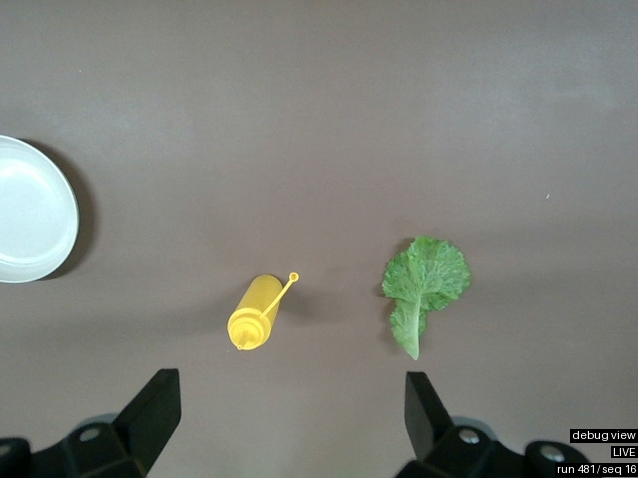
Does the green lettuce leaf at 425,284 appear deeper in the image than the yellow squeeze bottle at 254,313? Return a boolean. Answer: true
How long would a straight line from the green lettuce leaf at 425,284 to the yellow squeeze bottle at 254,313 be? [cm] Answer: 24.7 cm
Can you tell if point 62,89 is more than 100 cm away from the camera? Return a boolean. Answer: false
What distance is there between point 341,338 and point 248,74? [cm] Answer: 39.2 cm
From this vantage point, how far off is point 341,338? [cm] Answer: 57.8 cm
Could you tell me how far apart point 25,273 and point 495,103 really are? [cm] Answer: 68.7 cm
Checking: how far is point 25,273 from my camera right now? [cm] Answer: 53.4 cm
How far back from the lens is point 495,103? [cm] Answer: 51.2 cm
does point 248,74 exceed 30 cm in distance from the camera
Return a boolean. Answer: true
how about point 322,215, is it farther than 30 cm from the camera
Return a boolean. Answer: true
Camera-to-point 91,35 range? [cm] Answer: 49.3 cm
